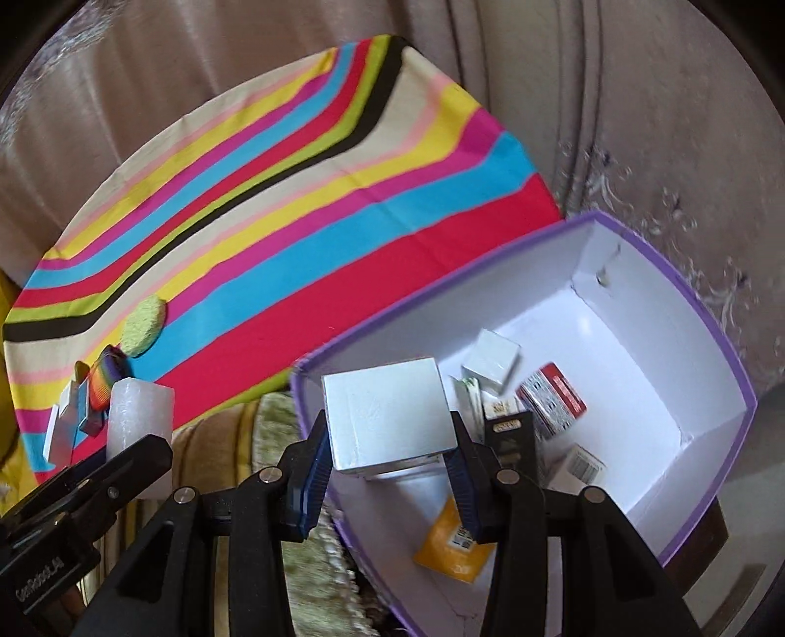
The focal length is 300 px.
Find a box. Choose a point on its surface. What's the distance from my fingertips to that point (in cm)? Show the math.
Where the fingertips would meet: at (390, 421), depth ≈ 12.9 cm
Box: at (388, 414), depth ≈ 9.4 cm
Ahead = object depth - fingertip depth = 9.4 - 12.9 = -3.5 cm
Right of the fingertips ≈ -0.1 cm
Down from the fingertips ≈ -1.2 cm
Straight-line distance = √(ahead² + right² + down²) = √((-3.5)² + (-0.1)² + (-1.2)²) = 3.7 cm
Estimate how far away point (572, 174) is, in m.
0.728
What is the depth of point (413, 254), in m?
0.233
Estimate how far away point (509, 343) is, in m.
0.253
